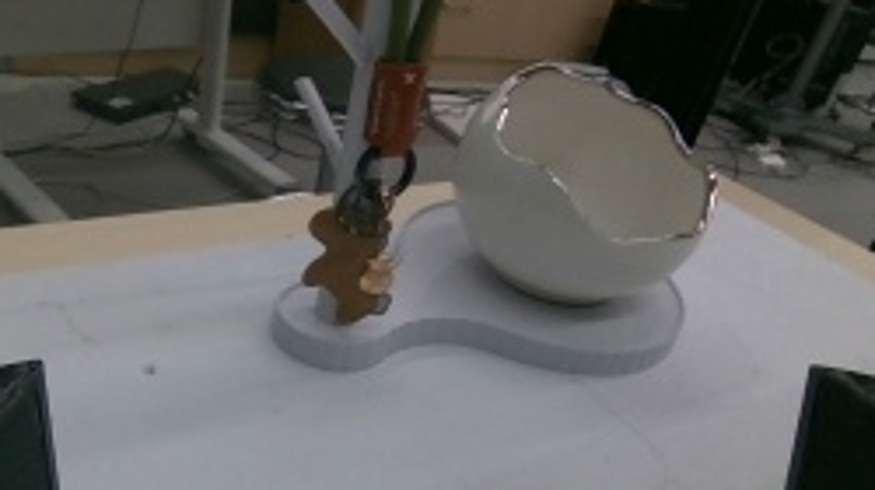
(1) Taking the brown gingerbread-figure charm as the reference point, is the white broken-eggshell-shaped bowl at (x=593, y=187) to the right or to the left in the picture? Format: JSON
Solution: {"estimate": "right"}
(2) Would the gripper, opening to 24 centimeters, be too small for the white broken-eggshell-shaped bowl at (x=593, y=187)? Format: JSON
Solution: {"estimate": false}
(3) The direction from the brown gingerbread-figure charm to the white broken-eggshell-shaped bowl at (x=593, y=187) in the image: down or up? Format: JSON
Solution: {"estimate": "up"}
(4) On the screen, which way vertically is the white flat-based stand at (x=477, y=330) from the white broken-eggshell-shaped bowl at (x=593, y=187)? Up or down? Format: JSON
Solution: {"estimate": "down"}
